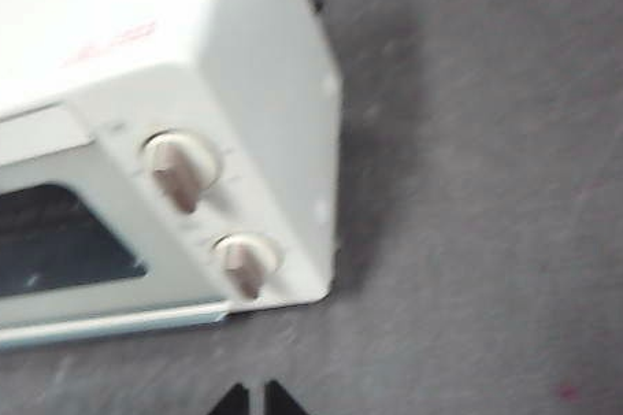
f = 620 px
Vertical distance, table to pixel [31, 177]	16.2 centimetres
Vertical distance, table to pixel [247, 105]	15.8 centimetres
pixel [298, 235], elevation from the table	8.4 centimetres
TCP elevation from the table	21.0 centimetres
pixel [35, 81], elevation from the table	20.5 centimetres
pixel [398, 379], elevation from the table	0.0 centimetres
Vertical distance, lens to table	31.5 centimetres
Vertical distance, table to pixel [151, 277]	6.7 centimetres
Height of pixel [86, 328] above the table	2.9 centimetres
